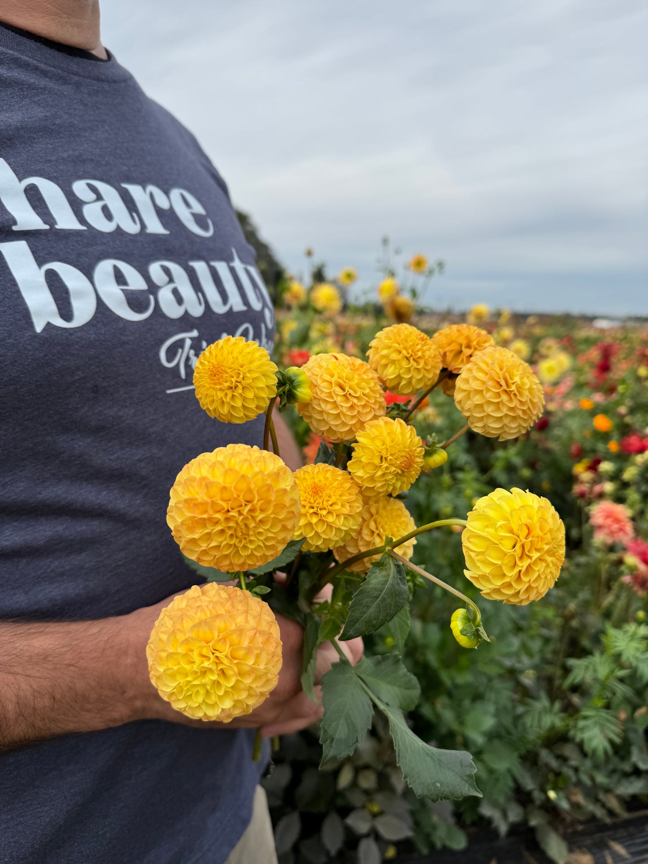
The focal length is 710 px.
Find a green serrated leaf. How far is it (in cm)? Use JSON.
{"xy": [429, 762], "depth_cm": 45.0}
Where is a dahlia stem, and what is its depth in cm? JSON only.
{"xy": [436, 582], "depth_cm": 39.6}
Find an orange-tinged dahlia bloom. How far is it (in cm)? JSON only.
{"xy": [215, 653], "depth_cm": 37.0}
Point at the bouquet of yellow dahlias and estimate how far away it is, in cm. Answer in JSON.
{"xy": [344, 531], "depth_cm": 42.9}
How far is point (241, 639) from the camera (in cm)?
37.0
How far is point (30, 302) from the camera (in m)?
0.58
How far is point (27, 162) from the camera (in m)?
0.61
